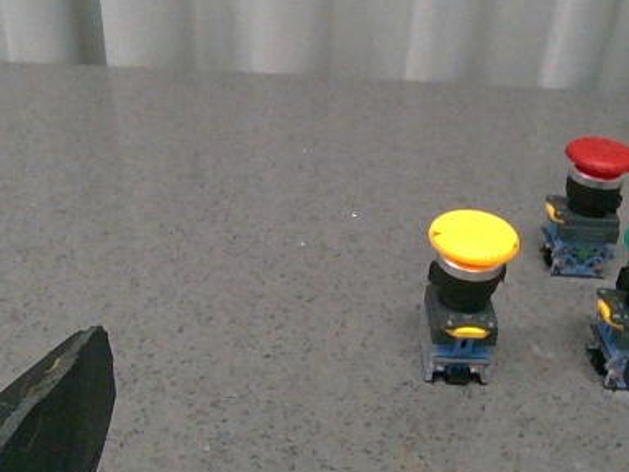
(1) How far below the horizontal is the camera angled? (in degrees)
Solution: About 32°
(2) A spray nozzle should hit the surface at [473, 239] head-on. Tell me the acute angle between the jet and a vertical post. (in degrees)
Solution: About 5°
